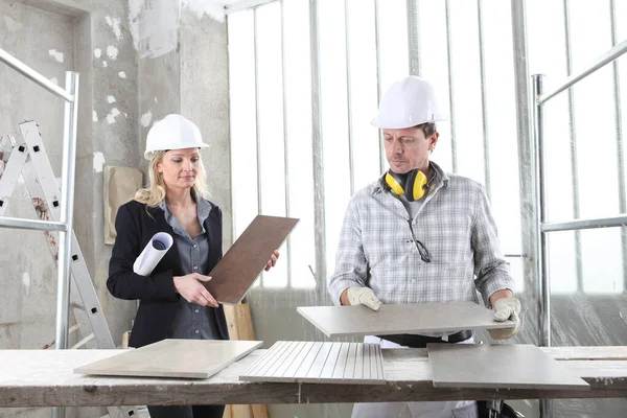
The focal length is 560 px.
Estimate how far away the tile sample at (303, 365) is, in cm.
132.8
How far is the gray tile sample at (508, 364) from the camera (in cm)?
126.0
